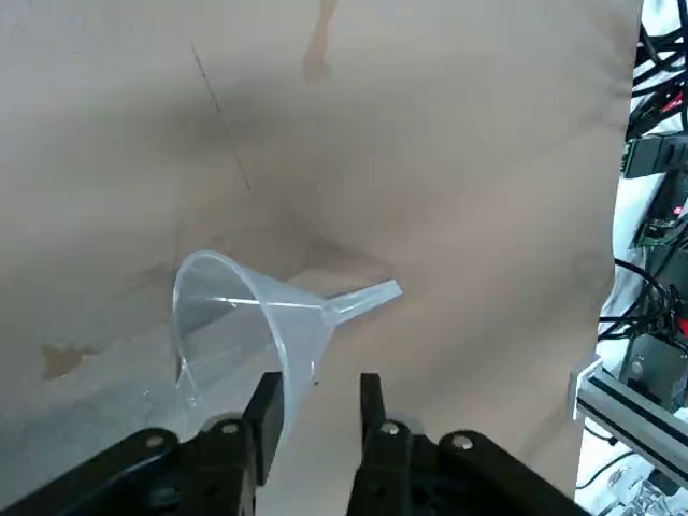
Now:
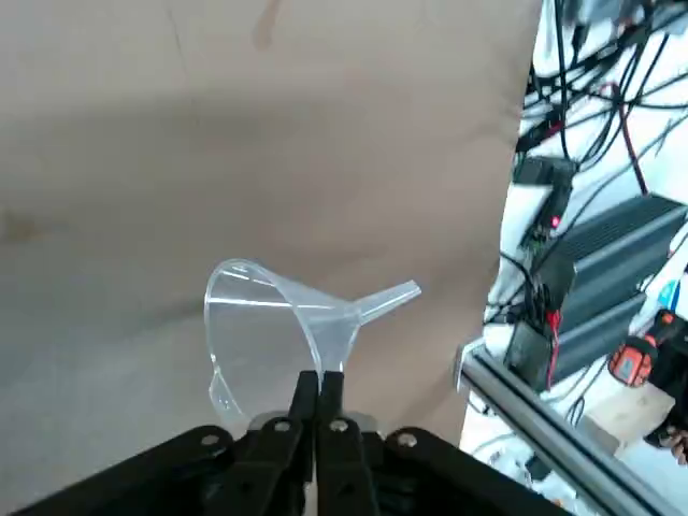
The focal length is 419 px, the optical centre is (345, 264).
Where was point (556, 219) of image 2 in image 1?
[678, 208]
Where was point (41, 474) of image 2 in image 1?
out of view
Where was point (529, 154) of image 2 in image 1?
[643, 137]
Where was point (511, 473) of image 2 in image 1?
[636, 492]
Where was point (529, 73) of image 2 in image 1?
[639, 38]
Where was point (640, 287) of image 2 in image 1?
out of view
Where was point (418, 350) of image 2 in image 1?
[528, 387]
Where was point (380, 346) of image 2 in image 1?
[485, 392]
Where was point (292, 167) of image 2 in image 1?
[369, 214]
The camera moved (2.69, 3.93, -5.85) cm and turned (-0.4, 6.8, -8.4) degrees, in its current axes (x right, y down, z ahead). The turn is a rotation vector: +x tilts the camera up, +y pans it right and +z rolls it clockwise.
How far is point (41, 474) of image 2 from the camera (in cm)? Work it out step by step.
Same point in image 1: out of view, so can't triangulate
Estimated depth ≈ 31.0 cm
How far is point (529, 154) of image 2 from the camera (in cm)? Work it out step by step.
Same point in image 1: (643, 137)
Lens distortion: small
Without the rotation = (643, 137) rotated by (0.4, -6.8, 8.4) degrees = (588, 182)
Shift in x = 588 - 529 = 59 px
Pixels from centre = 588 - 345 = 243 px
Depth = (focal length × move right - pixels from centre × move ahead) / shift = (419 × 2.69 - 243 × (-5.85)) / 59 = (1127.11 - (-1421.55)) / 59 = 2548.66 / 59 = 43.2 cm
